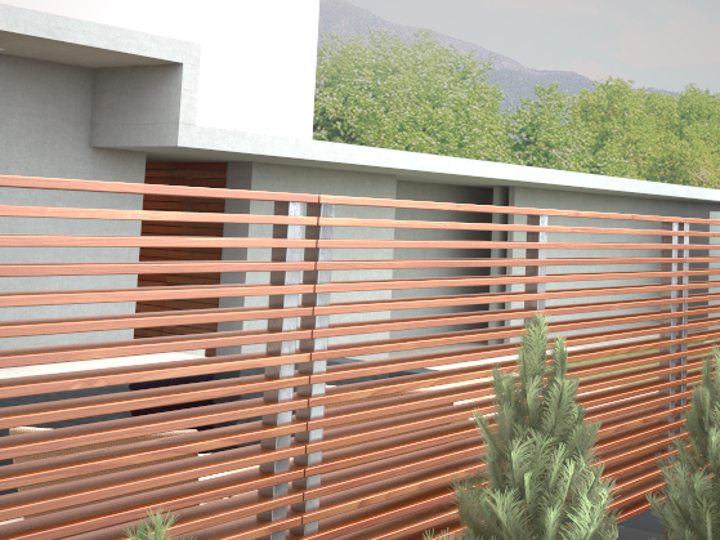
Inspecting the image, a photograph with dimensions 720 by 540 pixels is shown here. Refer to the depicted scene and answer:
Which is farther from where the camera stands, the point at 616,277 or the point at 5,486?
the point at 616,277

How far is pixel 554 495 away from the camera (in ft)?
14.1

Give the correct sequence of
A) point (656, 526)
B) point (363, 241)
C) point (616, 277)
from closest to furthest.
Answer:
point (363, 241), point (616, 277), point (656, 526)

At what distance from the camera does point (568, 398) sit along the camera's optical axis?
4196 millimetres

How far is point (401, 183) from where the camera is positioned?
2087 centimetres

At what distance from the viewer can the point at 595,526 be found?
418 cm

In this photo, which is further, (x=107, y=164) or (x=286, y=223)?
(x=107, y=164)

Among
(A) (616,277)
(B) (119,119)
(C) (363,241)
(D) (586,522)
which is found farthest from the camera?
(B) (119,119)

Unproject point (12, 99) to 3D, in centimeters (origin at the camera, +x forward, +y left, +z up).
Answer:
(1269, 381, 187)

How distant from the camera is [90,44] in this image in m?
11.6

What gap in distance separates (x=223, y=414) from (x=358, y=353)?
2.47 ft

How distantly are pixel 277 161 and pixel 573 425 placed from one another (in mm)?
11408

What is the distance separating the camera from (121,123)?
13194 millimetres

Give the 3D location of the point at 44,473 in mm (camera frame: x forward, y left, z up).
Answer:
(3551, 917, -582)

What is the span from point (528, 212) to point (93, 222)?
29.3 feet

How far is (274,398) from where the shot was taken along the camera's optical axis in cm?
439

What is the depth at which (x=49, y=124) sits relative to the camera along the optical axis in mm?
13094

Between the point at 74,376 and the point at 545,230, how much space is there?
114 inches

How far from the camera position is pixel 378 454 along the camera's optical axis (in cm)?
483

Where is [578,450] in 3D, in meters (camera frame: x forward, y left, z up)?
(4.26, -0.80, -0.65)

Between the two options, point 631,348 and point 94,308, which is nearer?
point 631,348

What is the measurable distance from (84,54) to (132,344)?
9.14m

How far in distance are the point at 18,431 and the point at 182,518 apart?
2.80 feet
